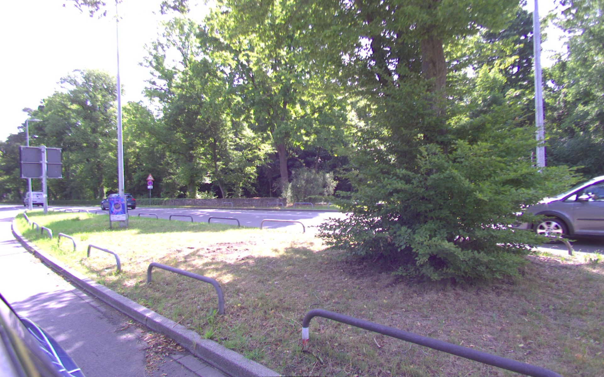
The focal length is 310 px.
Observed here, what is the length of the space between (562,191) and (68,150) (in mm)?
65471

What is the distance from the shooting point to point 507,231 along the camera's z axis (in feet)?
12.0

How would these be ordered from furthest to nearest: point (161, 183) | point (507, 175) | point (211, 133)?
point (161, 183) > point (211, 133) > point (507, 175)

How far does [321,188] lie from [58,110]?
52.5 meters

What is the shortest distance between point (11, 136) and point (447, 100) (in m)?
102

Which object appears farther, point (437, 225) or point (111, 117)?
point (111, 117)

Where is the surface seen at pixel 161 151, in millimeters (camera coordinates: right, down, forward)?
(-17437, -4512, 40257)

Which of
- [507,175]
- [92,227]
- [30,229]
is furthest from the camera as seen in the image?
[30,229]

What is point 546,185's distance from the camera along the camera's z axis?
3738 mm

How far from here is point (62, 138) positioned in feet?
171

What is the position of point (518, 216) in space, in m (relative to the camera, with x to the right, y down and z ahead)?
(2.76, 0.35, 3.91)

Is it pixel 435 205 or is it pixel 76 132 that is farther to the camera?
pixel 76 132

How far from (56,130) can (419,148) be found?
58.7m

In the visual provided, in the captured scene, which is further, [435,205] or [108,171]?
[108,171]

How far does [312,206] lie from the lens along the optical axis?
25194 millimetres

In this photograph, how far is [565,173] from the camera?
13.4 ft

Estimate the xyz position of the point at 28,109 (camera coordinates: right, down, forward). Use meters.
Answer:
(-60.68, -17.15, 70.91)

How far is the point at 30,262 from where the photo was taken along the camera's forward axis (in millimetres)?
7194

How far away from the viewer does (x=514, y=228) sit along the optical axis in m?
3.73

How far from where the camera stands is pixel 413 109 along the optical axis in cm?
448

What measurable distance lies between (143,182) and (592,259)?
149ft

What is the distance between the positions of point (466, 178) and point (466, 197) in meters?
0.23

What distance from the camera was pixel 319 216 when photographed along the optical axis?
16515 mm
